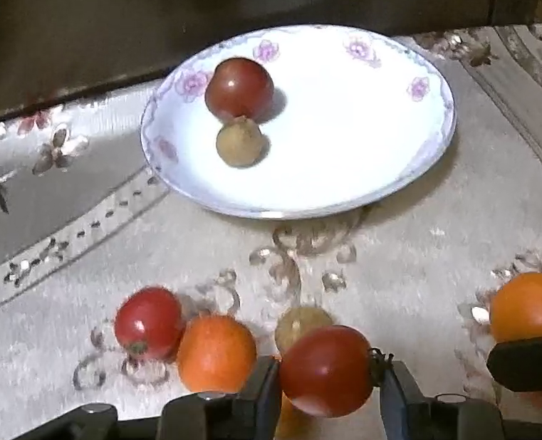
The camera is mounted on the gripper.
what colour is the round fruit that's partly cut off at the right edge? orange
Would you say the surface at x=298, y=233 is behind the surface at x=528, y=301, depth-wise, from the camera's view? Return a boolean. true
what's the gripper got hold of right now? a red tomato
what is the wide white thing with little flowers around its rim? it's a shallow plate or bowl.
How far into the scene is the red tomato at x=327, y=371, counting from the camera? 136 millimeters
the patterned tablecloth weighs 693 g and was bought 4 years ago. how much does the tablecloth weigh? 693 g
